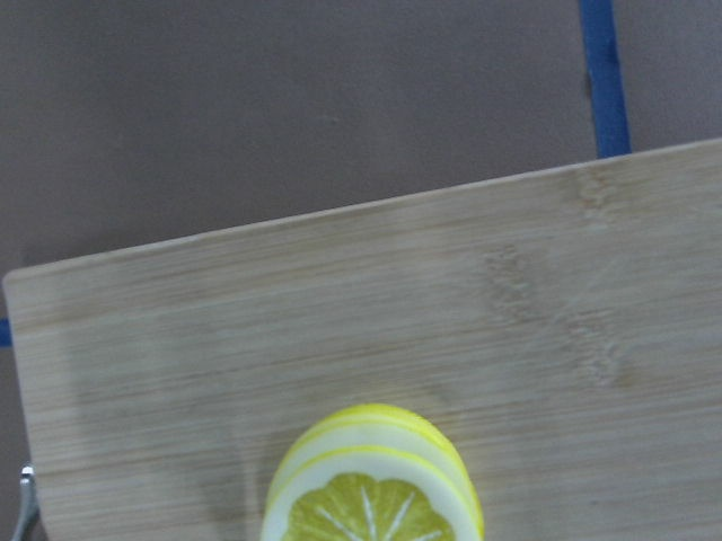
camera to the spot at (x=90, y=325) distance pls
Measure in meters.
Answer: 0.163m
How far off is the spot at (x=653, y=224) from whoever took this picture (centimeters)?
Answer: 14.8cm
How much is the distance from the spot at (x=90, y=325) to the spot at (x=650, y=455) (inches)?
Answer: 6.8in
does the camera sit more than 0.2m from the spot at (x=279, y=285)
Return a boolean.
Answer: False
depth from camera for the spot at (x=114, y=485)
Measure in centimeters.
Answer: 16.4cm
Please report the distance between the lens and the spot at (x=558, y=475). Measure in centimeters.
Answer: 15.2cm
